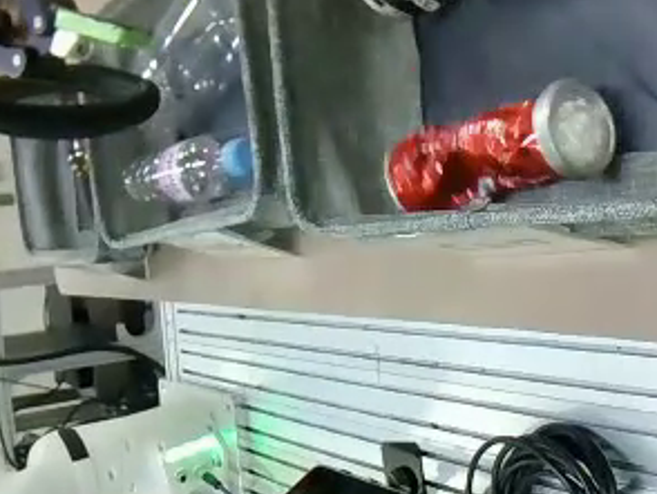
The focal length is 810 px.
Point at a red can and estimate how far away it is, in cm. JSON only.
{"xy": [555, 137], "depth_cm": 36.6}
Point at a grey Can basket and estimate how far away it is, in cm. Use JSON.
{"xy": [351, 70], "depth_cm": 51.2}
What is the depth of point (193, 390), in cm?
112.8
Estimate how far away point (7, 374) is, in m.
2.261
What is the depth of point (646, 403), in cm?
56.3
